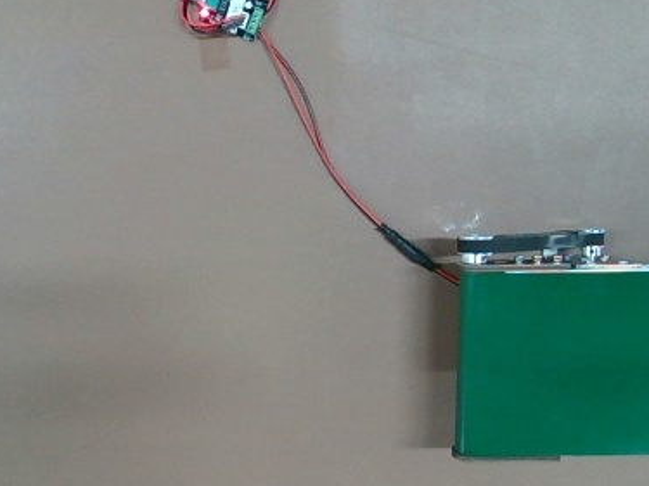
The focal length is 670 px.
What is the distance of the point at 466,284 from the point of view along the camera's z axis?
1.741 ft

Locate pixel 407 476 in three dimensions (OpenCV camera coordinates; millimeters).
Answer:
(75, 213, 613)

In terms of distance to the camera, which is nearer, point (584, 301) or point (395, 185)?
point (584, 301)

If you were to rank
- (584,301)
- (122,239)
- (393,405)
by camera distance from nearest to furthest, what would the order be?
(584,301) → (122,239) → (393,405)

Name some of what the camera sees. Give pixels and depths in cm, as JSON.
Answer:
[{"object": "long dark green conveyor belt", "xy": [618, 362], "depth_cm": 54.0}, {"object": "small circuit board", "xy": [224, 7], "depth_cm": 53.9}]

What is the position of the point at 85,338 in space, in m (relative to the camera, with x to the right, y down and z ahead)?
(-0.213, 0.085, 0.575)

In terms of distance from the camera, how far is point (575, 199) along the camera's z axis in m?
0.59

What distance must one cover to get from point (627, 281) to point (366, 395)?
229mm

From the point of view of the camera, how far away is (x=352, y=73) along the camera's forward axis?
22.31 inches

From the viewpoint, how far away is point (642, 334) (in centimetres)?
53.9

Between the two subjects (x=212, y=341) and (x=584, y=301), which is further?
(x=212, y=341)

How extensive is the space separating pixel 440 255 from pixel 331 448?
19.9 centimetres

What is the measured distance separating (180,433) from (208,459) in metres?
0.04

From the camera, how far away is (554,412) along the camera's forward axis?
1.775 ft

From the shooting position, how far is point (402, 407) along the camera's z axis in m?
0.60

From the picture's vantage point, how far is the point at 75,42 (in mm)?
545

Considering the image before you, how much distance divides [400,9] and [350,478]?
40.8 cm

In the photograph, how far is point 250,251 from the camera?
0.58 meters
